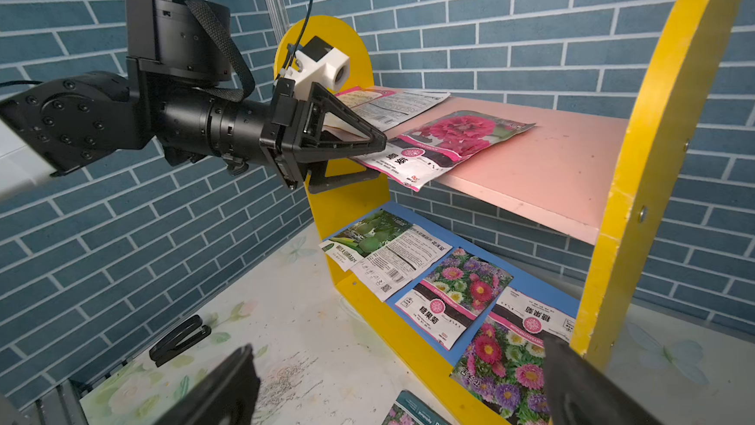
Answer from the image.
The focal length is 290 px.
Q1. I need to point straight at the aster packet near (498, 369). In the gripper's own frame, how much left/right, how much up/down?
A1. right: 0.136 m / down: 0.277 m

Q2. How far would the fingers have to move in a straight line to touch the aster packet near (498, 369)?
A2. 0.357 m

